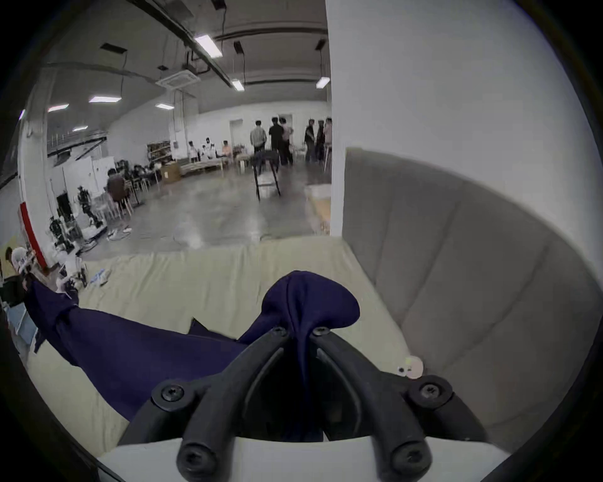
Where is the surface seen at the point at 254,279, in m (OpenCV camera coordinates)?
(-0.152, 0.122, 0.555)

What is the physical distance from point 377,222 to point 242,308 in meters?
0.432

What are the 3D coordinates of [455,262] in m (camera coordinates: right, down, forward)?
(0.233, 0.031, 0.203)

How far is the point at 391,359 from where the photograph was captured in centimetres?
30.7

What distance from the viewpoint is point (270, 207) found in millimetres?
2499

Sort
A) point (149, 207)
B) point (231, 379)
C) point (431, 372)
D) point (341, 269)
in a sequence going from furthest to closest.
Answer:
point (149, 207) > point (341, 269) > point (431, 372) > point (231, 379)

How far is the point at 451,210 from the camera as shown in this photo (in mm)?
204

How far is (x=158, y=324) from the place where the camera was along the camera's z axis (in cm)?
37.8

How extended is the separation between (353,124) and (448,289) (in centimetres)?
69.7

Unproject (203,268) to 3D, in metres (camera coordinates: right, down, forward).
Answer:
(-0.369, 0.102, 0.602)

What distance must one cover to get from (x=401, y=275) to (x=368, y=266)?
0.573 feet

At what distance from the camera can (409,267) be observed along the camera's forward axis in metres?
0.324

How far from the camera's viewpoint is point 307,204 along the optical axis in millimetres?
2540

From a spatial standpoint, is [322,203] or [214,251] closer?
[214,251]

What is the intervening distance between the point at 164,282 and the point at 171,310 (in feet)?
0.534

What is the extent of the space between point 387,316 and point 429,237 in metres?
0.253

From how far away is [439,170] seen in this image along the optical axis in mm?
222

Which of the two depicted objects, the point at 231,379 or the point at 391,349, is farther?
the point at 391,349

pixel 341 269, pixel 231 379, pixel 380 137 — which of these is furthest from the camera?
pixel 341 269

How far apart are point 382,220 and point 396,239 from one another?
0.075 m

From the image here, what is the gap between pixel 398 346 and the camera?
1.087 feet

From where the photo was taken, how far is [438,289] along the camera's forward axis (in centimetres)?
23.9

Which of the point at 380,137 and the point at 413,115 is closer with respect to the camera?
the point at 413,115
